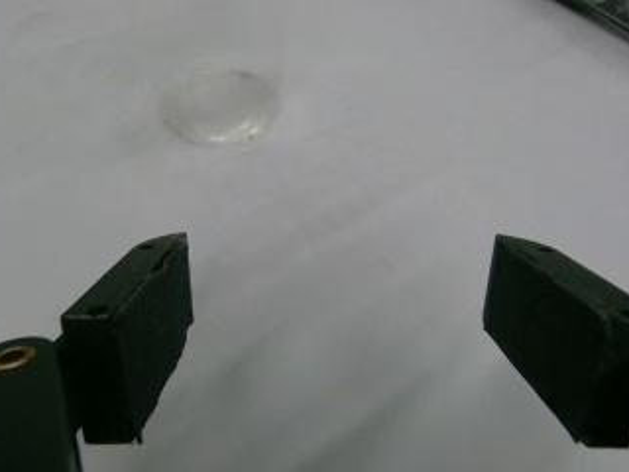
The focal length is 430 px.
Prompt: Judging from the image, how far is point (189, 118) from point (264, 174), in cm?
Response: Around 4.3 cm.

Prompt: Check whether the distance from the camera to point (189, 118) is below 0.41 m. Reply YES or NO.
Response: YES.

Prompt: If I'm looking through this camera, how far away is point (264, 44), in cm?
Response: Around 20.7 cm.

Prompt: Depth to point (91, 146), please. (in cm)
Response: Around 16.3 cm.

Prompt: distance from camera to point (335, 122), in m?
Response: Around 0.180 m.

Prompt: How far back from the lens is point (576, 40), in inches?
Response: Around 9.0 in.

